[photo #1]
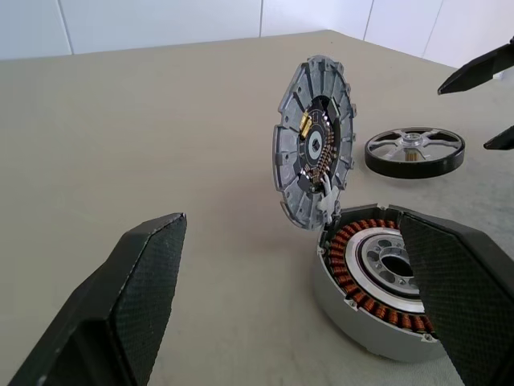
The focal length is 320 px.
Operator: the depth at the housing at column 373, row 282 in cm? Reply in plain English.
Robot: 14.0 cm from the camera.
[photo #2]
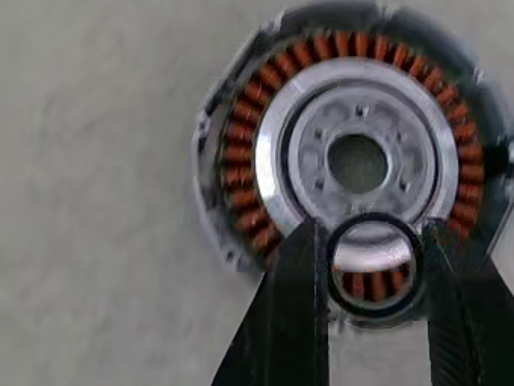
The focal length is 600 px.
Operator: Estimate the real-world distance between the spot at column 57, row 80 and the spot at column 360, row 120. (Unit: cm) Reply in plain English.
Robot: About 8.6 cm apart.
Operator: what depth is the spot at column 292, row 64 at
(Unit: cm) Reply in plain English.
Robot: About 15.9 cm.
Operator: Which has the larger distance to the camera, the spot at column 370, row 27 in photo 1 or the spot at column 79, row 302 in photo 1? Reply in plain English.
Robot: That's the spot at column 370, row 27 in photo 1.
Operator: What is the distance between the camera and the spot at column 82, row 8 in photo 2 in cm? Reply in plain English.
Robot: About 17.5 cm.
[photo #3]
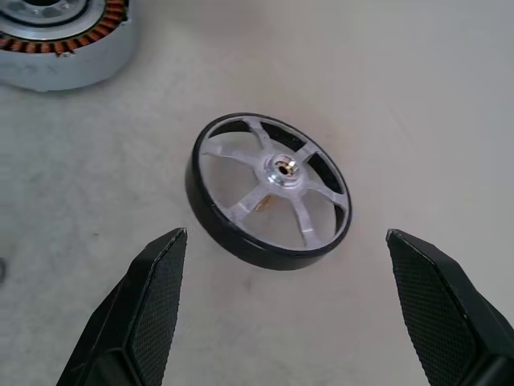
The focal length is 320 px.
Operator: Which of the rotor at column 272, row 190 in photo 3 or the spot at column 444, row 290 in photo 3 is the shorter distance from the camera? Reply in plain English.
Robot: The spot at column 444, row 290 in photo 3.
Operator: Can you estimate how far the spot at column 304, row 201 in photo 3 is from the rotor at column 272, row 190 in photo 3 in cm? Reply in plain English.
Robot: I'd say 3.6 cm.
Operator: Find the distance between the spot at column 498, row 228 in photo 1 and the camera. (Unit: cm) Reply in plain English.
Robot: Maybe 20.8 cm.
